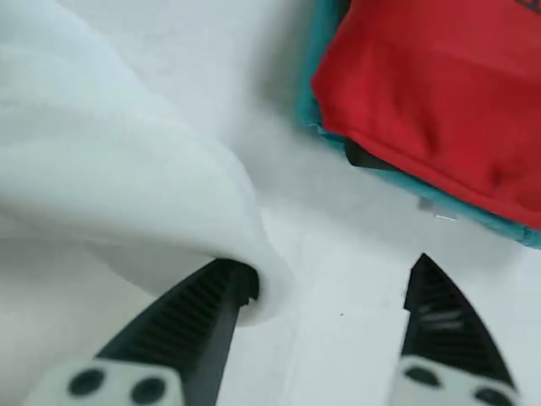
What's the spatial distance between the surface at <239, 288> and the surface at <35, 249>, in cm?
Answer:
9.8 cm
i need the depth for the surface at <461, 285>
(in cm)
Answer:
21.0 cm
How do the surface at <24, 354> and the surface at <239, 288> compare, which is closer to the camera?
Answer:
the surface at <239, 288>
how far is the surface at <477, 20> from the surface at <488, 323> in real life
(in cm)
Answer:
15.7 cm
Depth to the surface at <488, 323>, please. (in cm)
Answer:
21.2 cm
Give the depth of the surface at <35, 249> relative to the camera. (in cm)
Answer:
15.9 cm
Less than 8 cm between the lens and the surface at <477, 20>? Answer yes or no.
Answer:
no
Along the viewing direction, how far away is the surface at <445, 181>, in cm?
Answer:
15.5 cm
